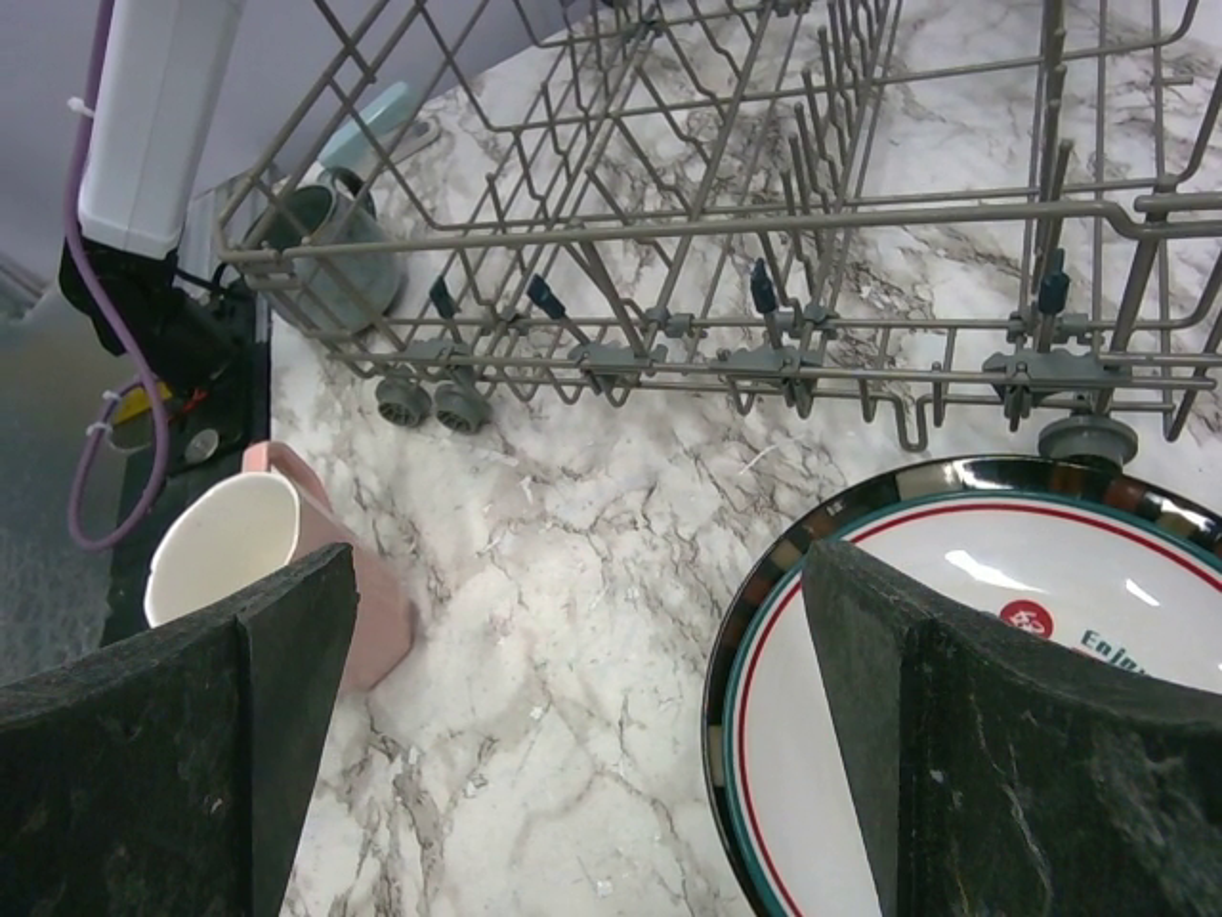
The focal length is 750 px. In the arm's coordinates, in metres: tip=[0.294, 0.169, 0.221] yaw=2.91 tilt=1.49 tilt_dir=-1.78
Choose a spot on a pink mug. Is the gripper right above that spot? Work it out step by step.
Pink mug: pixel (264, 516)
Going straight down, the gripper lands at: (731, 749)
Error right in the image ~ -0.206 m
Error up in the image ~ 0.116 m
Image right, in the arm's axes = (cos(yaw), sin(yaw)) = (cos(2.91), sin(2.91)) = (-0.973, 0.230)
Image up, in the arm's axes = (-sin(yaw), cos(yaw)) = (-0.230, -0.973)
Move = error right * image right + error up * image up = -0.206 * (-0.973, 0.230) + 0.116 * (-0.230, -0.973) = (0.174, -0.160) m
Goal = tip + move = (0.294, 0.169) + (0.174, -0.160) = (0.468, 0.009) m
Length of the move = sqrt(0.174**2 + (-0.160)**2) = 0.236 m
Lined up (within 0.02 m)? 0.236 >= 0.02, so no
